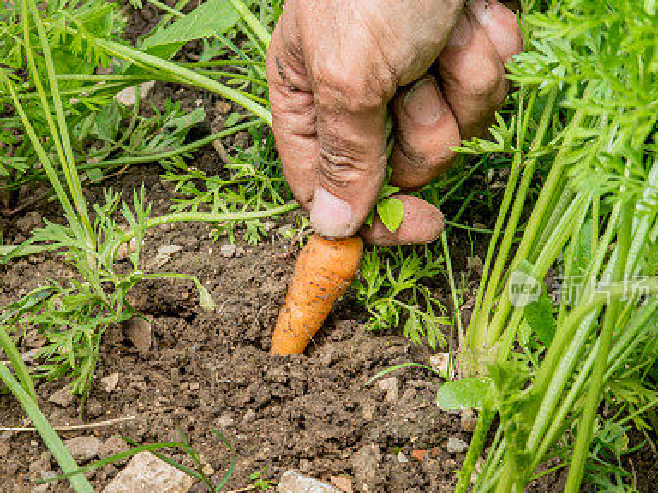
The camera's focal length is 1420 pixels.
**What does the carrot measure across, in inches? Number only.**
1

